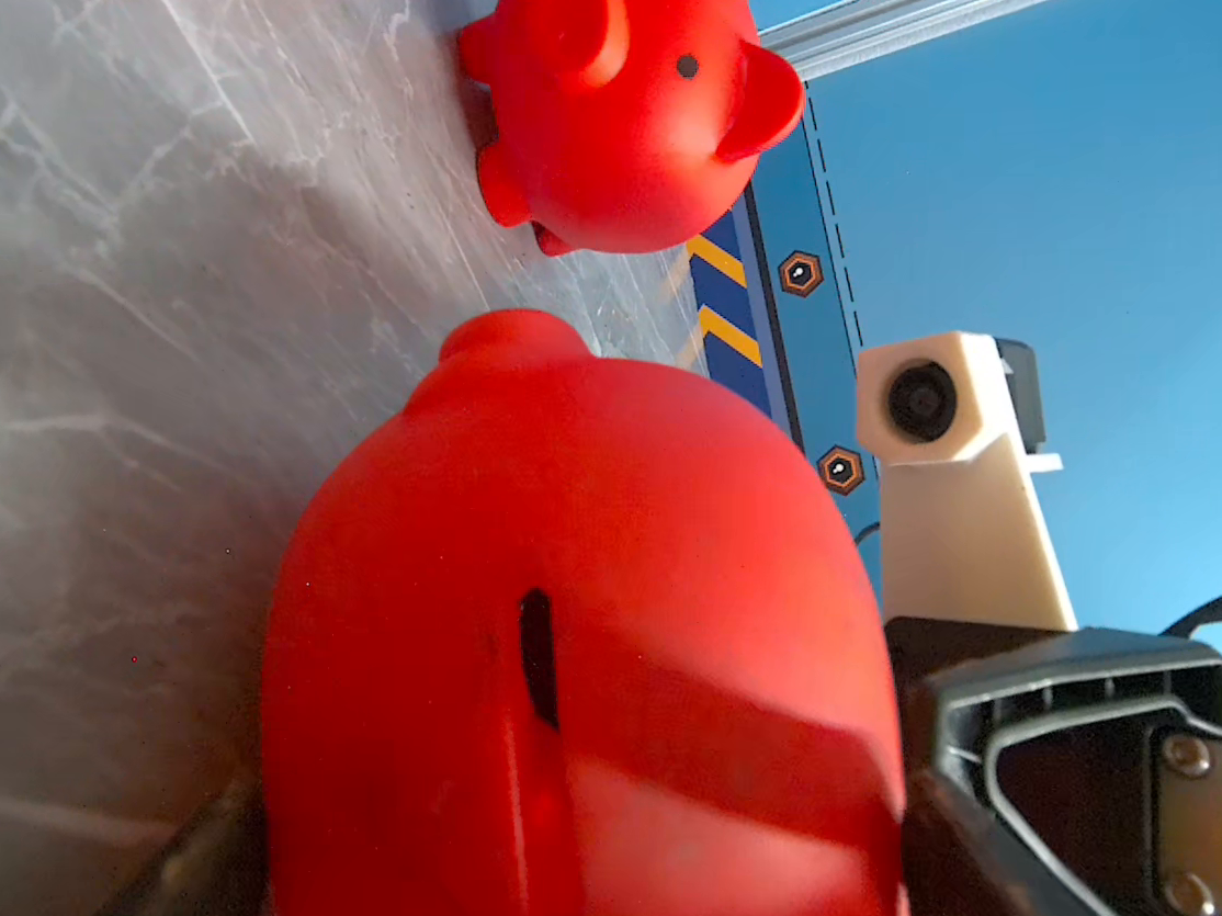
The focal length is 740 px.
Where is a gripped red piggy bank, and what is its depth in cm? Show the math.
Location: (638, 88)
Endpoints: (494, 108), (778, 58)
Size in pixels = sqrt((778 - 494)^2 + (108 - 58)^2) = 288 px
True size: about 9.2 cm
Depth = focal length * true size / size in pixels = 740 * 9.2 / 288 = 23.6 cm
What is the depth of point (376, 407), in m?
0.175
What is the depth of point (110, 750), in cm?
10.1
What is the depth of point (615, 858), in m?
0.073
